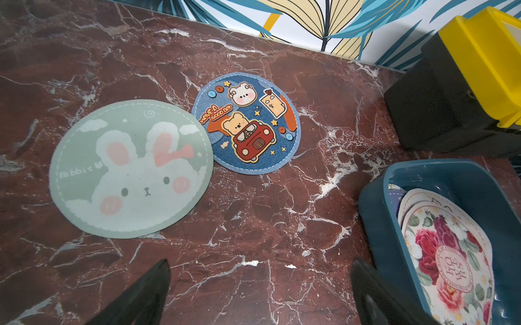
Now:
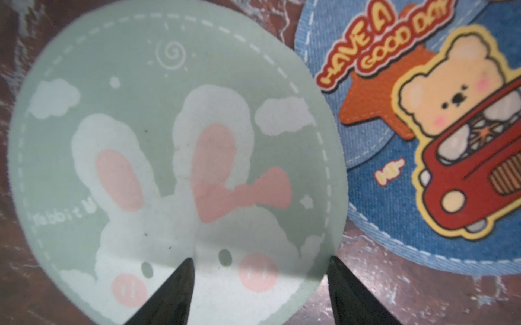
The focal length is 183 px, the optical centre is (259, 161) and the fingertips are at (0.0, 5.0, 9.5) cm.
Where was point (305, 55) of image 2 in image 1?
[194, 115]
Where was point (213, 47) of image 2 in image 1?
[165, 112]
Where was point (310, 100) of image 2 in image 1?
[197, 125]
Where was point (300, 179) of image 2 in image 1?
[196, 147]
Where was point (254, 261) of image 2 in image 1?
[179, 180]
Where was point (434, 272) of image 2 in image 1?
[247, 176]
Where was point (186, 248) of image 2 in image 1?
[147, 178]
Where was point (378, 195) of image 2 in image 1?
[222, 151]
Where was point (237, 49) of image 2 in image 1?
[173, 113]
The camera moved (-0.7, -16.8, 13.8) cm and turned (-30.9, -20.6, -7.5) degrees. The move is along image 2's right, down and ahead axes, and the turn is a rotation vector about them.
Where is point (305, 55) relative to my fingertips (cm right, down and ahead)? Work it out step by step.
In image 1: (194, 115)
Lens distortion: small, but non-square pixels can throw off triangulation
Depth by eye ≈ 8.1 cm
Right of the camera ≈ 2.0 cm
Down from the camera ≈ -4.4 cm
From the fingertips = (right, down, depth) - fingertips = (2.0, -4.4, 8.1) - (0.0, 5.0, 9.5) = (2.0, -9.4, -1.4) cm
If I closed now, would that point be between the fingertips? no
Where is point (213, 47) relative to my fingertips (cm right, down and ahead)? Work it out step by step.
In image 1: (165, 112)
Lens distortion: small, but non-square pixels can throw off triangulation
Depth by eye ≈ 8.3 cm
Right of the camera ≈ -2.1 cm
Down from the camera ≈ -4.9 cm
From the fingertips = (right, down, depth) - fingertips = (-2.1, -4.9, 8.3) - (0.0, 5.0, 9.5) = (-2.1, -9.9, -1.2) cm
If I closed now, would that point be between the fingertips? no
